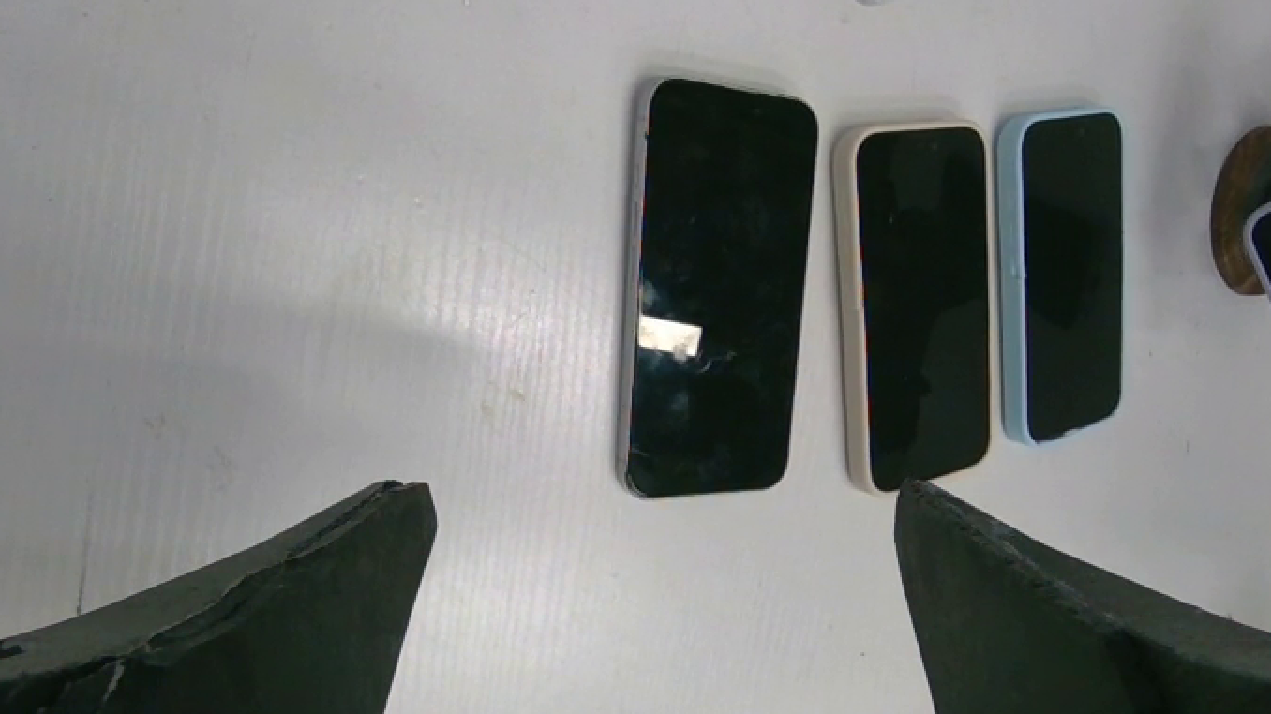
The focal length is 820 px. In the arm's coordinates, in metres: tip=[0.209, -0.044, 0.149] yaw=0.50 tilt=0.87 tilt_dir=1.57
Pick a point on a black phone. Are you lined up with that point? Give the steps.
Black phone: pixel (915, 222)
Going straight down, the gripper lands at: (466, 404)
Error right in the picture ≈ 0.178 m
Error up in the picture ≈ 0.061 m
Picture right, in the arm's axes = (cos(yaw), sin(yaw)) = (cos(0.50), sin(0.50)) = (0.878, 0.479)
Picture up, in the arm's axes = (-sin(yaw), cos(yaw)) = (-0.479, 0.878)
Move = error right × picture right + error up × picture up = 0.178 × (0.878, 0.479) + 0.061 × (-0.479, 0.878) = (0.127, 0.139) m
New position = tip + move = (0.209, -0.044) + (0.127, 0.139) = (0.336, 0.095) m
Distance to move = √(0.127² + 0.139²) = 0.188 m
Lined up (within 0.02 m)? 0.188 ≥ 0.02, so no
